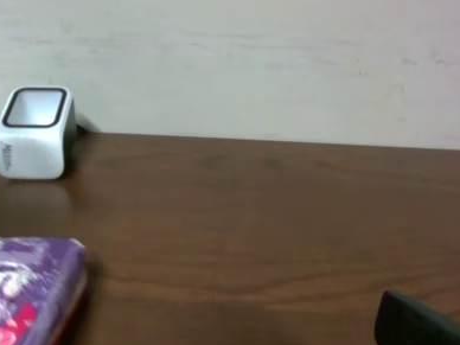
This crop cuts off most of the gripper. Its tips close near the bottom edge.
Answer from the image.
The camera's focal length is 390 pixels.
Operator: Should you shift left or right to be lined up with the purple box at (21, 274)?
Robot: left
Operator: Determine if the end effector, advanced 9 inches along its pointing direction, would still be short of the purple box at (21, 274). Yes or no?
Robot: no
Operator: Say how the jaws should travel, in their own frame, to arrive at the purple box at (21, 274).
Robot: 4.1 inches left, 3.4 inches down, 5.5 inches forward
